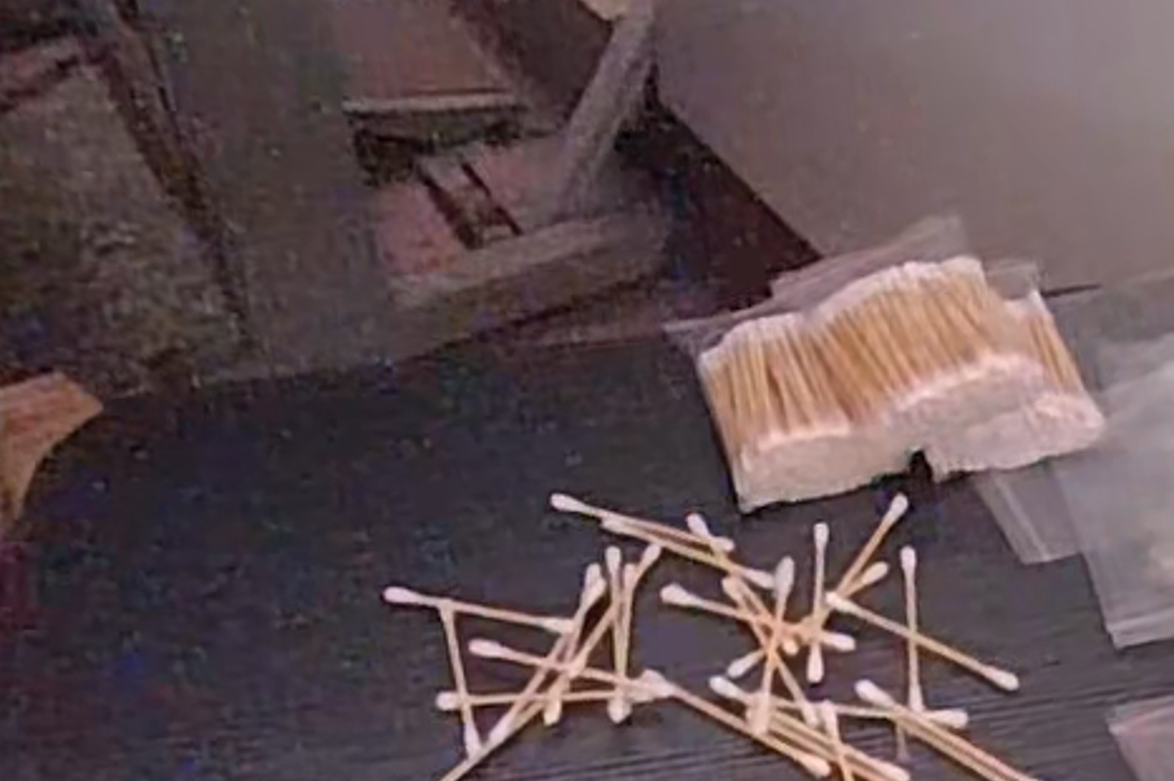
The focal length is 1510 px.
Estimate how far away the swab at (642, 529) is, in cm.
53.5
